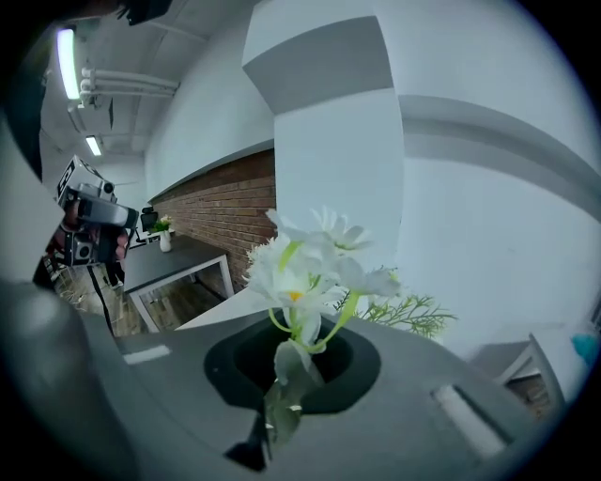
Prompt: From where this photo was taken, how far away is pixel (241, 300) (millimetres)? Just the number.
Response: 567

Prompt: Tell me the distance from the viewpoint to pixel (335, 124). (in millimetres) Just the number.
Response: 342

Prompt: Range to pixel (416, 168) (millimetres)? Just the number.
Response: 396

